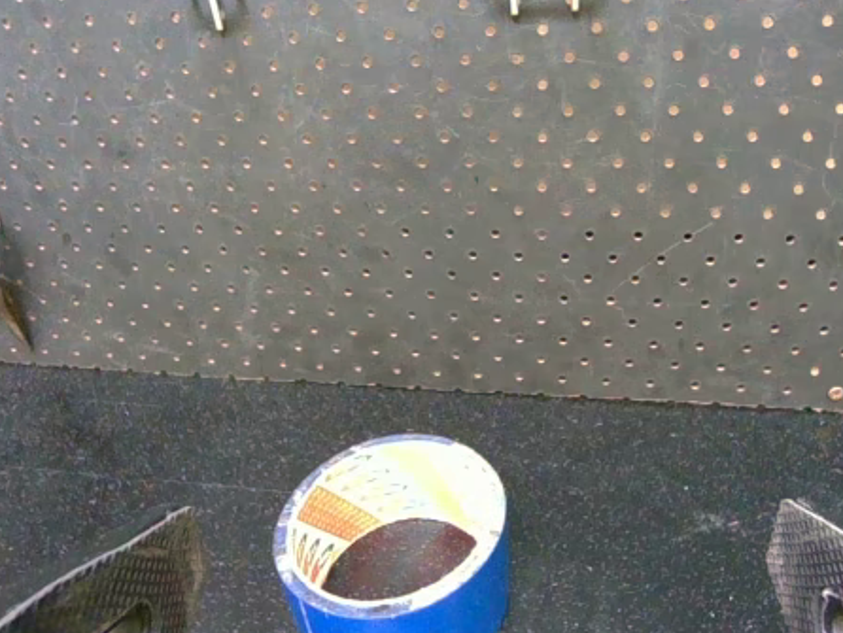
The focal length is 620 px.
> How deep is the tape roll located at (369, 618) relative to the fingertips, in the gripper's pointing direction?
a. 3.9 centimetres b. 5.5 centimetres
b
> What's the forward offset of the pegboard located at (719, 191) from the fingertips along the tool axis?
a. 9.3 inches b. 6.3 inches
a
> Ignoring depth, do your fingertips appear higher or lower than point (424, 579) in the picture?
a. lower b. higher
b
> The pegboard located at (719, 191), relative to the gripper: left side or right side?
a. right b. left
a
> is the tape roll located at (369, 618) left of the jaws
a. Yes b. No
a
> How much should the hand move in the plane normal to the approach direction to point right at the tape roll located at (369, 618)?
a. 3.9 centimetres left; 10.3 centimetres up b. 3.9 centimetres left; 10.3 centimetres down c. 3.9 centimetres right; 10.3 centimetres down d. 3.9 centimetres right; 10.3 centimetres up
b
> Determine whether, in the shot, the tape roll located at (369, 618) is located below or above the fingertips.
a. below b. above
a
